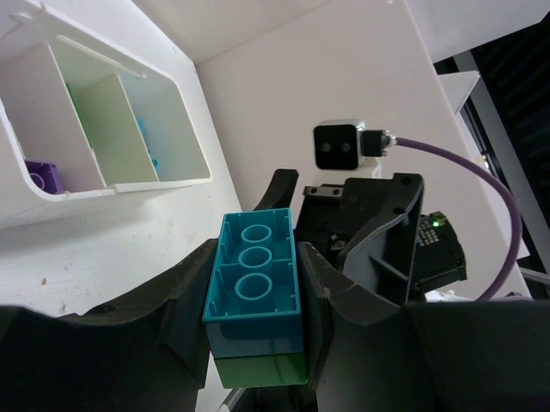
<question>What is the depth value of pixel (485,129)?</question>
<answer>357.3 cm.</answer>
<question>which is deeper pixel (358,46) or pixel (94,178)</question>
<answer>Pixel (358,46).</answer>
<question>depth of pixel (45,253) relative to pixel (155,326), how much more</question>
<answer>20.8 cm.</answer>
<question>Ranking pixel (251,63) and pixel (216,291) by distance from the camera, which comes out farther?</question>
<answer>Pixel (251,63).</answer>
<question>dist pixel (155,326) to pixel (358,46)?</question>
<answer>88.6 cm.</answer>
